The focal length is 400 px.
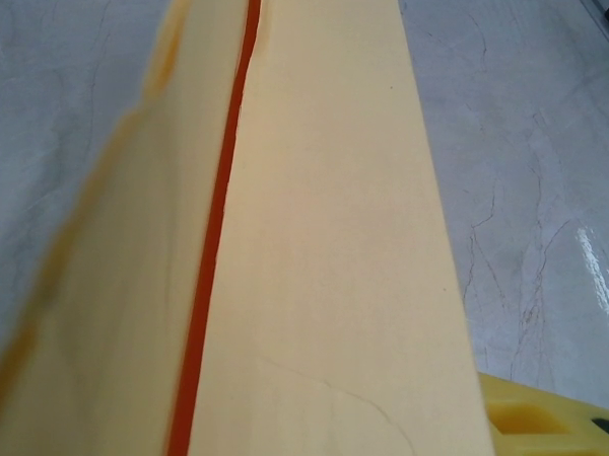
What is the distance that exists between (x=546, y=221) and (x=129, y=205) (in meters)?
0.210

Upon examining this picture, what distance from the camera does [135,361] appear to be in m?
0.146

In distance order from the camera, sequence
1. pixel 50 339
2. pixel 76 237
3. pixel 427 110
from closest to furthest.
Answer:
pixel 50 339 < pixel 76 237 < pixel 427 110

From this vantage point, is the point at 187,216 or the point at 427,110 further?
the point at 427,110

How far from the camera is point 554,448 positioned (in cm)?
5.6

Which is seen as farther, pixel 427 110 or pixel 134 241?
pixel 427 110

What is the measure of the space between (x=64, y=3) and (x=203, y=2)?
0.093 meters

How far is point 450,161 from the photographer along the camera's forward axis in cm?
22.5

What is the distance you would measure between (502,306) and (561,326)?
0.027 meters

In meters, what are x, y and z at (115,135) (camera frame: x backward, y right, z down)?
(-0.206, -0.098, -0.048)

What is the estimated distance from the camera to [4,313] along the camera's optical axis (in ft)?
0.495

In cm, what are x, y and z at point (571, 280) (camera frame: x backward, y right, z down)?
(-18.9, 12.9, 2.5)

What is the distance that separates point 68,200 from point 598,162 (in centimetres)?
29.4

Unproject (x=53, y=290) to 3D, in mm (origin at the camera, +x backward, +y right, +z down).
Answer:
(-157, -100, 25)

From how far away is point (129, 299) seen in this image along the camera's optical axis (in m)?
0.158

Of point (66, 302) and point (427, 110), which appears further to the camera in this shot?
point (427, 110)

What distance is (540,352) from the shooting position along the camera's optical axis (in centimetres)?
16.7

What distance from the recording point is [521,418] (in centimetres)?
6.9

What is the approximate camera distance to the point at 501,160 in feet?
0.757

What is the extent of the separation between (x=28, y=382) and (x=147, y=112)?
0.141 meters

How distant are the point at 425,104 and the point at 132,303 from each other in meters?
0.204

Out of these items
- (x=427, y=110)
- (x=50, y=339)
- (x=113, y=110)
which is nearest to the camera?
(x=50, y=339)

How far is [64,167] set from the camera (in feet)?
0.632
